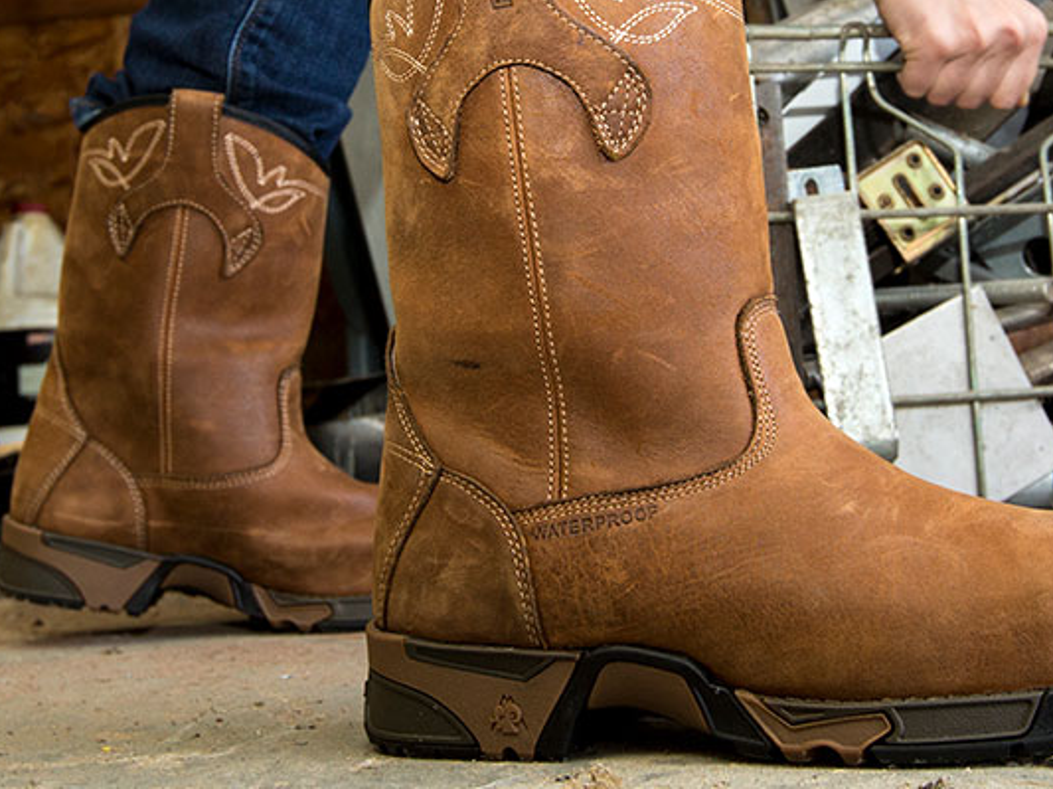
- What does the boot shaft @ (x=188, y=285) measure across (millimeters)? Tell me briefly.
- The boot shaft @ (x=188, y=285) has a width of 132mm.
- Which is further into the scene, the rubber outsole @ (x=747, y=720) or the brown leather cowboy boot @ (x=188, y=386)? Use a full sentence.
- Of the rubber outsole @ (x=747, y=720) and the brown leather cowboy boot @ (x=188, y=386), the more remote from the camera is the brown leather cowboy boot.
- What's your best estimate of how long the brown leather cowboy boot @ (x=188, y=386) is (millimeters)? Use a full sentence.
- From one end to the other, the brown leather cowboy boot @ (x=188, y=386) is roughly 262mm.
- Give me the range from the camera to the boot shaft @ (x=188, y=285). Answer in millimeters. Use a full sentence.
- Relative to the camera, the boot shaft @ (x=188, y=285) sits at a depth of 1055mm.
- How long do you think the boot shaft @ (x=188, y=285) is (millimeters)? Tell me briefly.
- Measured end to end, the boot shaft @ (x=188, y=285) is approximately 201mm.
